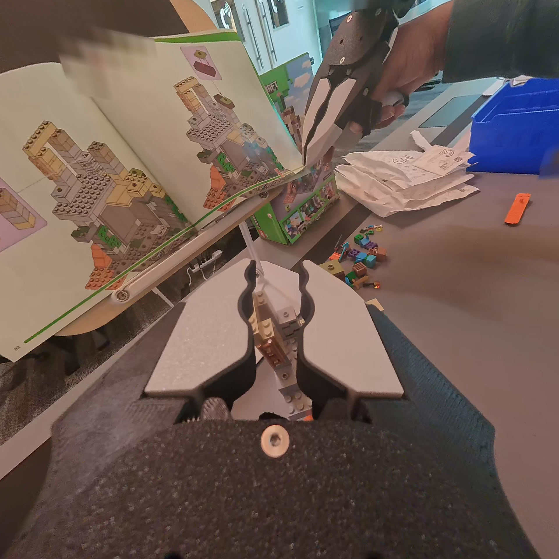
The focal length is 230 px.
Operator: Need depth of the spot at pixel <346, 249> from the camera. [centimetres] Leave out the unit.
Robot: 41.2
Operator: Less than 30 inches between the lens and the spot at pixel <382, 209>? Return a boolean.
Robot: true
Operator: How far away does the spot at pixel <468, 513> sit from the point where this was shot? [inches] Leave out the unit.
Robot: 1.6
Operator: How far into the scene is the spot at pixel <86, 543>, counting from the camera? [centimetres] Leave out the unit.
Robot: 3.6
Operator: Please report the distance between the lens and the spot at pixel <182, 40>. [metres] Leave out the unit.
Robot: 0.241
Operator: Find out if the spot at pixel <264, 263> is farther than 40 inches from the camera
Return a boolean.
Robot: false
